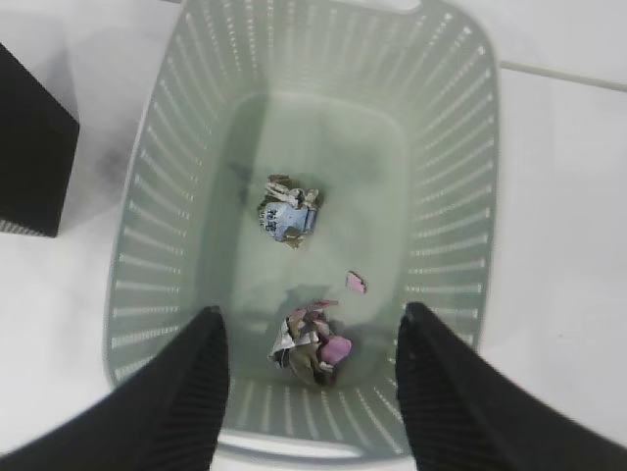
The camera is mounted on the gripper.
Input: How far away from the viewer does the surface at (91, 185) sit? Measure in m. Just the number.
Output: 0.286
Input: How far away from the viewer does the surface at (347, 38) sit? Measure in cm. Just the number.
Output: 25.6
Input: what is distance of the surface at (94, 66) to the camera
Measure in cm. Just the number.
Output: 29.8
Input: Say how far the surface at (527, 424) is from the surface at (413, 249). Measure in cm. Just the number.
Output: 21.7
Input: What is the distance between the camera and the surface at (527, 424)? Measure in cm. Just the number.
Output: 7.0
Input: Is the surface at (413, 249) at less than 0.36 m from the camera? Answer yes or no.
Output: yes
